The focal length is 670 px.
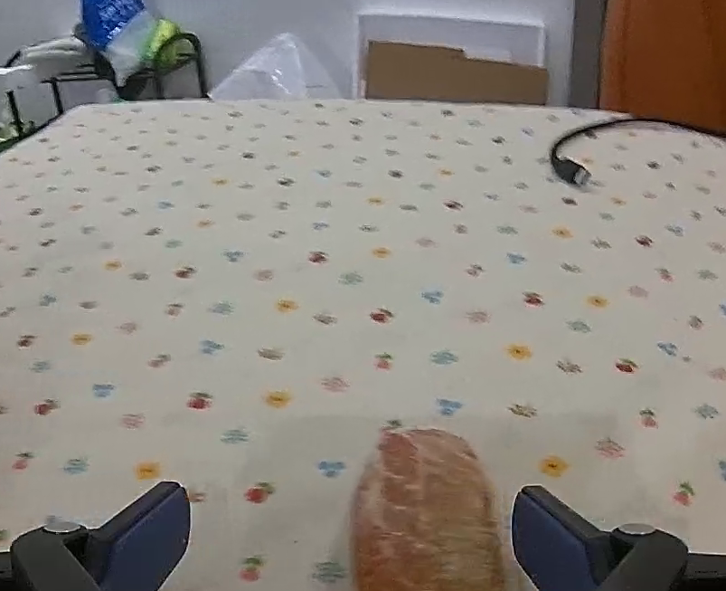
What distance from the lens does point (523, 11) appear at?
1412 mm

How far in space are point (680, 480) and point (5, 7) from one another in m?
2.317

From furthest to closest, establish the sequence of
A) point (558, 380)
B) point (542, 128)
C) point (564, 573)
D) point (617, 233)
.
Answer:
point (542, 128), point (617, 233), point (558, 380), point (564, 573)

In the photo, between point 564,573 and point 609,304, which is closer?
point 564,573

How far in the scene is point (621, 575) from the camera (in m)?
0.077

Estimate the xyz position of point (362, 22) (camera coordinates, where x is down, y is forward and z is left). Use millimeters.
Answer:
(-653, 1525, 0)

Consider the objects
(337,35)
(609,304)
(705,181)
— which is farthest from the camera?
(337,35)

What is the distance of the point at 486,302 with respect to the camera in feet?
0.785

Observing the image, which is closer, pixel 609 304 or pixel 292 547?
pixel 292 547

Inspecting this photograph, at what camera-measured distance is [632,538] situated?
9.0cm

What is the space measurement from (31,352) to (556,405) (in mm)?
187

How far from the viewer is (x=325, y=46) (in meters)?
1.612

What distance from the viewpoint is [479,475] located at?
161 millimetres

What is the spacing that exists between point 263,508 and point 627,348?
5.05 inches

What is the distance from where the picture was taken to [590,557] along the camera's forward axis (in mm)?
94

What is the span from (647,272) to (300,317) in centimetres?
13.6

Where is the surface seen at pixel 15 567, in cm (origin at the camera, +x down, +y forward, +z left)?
(3.6, 7.7, 4.7)

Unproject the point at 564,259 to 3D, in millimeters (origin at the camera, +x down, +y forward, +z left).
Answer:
(-15, 261, -80)

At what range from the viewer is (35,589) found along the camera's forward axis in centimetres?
7.0

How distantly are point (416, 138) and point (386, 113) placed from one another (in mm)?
46

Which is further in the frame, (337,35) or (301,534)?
(337,35)

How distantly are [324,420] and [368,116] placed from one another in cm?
25.1

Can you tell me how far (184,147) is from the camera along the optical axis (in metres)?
0.387
